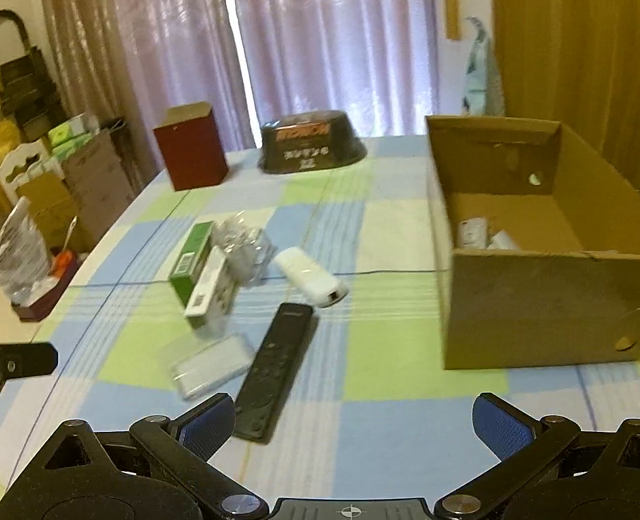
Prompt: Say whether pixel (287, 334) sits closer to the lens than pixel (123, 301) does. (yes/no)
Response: Yes.

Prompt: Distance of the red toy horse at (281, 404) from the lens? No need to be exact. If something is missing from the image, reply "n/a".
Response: n/a

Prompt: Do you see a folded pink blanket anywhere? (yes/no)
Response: No.

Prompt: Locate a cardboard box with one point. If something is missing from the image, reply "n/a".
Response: (553, 305)

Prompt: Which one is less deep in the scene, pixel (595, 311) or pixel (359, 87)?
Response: Pixel (595, 311).

